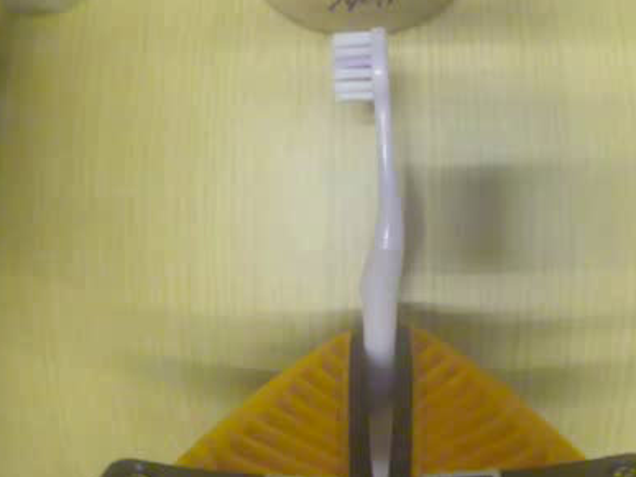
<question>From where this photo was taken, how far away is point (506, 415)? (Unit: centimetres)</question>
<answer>About 10.8 cm</answer>
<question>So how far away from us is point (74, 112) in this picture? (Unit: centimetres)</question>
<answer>About 20.2 cm</answer>
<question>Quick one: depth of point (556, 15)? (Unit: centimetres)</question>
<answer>About 16.6 cm</answer>
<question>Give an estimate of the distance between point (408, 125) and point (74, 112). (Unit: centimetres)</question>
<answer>About 13.5 cm</answer>
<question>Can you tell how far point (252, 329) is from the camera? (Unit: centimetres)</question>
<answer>About 19.0 cm</answer>
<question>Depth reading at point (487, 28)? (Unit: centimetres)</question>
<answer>About 17.2 cm</answer>
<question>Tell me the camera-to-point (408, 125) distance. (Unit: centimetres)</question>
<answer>About 17.8 cm</answer>
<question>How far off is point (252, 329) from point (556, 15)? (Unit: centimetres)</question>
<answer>About 16.9 cm</answer>
